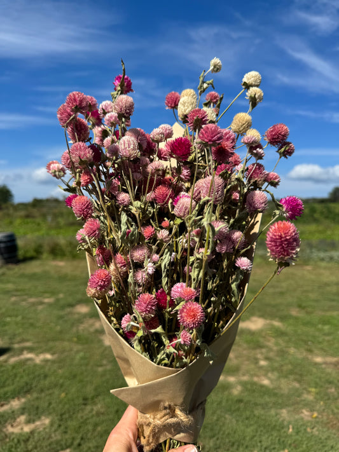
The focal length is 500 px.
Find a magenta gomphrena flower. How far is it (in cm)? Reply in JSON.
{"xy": [283, 241], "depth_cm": 50.3}
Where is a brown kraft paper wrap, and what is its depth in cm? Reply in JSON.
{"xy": [171, 379], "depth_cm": 58.3}
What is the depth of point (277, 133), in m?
0.599
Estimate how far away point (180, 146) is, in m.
0.553
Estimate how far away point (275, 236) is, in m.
0.505
